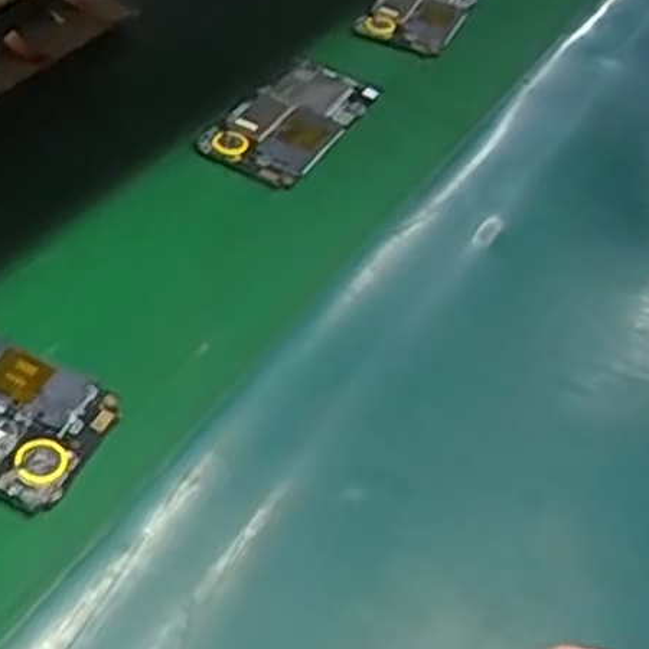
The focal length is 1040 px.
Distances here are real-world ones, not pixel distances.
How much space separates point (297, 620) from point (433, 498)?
0.082 metres

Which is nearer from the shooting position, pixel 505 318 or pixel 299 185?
pixel 505 318

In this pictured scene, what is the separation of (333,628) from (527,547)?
92 millimetres

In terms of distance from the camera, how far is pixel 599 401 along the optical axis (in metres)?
0.499

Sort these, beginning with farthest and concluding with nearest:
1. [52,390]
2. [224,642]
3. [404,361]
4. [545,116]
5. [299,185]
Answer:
[545,116] → [299,185] → [404,361] → [52,390] → [224,642]

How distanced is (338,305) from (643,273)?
6.86 inches

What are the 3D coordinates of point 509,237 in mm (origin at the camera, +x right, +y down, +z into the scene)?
(98, -47, 564)

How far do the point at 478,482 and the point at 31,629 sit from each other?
191 mm

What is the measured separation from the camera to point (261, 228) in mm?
552

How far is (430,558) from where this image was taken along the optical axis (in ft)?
1.399

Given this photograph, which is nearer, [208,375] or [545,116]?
[208,375]

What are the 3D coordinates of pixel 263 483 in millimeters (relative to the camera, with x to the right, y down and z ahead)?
(-25, 63, 429)

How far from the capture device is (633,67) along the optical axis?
0.728 metres

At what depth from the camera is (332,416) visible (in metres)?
0.461

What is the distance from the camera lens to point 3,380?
442 millimetres

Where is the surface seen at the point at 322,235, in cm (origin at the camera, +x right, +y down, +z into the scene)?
(-0.1, -4.6, 54.4)

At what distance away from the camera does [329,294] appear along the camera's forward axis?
52.0 cm

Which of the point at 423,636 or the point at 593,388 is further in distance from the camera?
the point at 593,388

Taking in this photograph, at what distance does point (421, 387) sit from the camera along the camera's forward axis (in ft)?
1.569

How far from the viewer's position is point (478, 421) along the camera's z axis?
47.6 cm

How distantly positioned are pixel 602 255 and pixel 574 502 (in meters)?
0.170

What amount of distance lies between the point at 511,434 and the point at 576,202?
0.624 ft

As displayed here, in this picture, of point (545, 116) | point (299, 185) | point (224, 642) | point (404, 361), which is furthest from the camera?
point (545, 116)
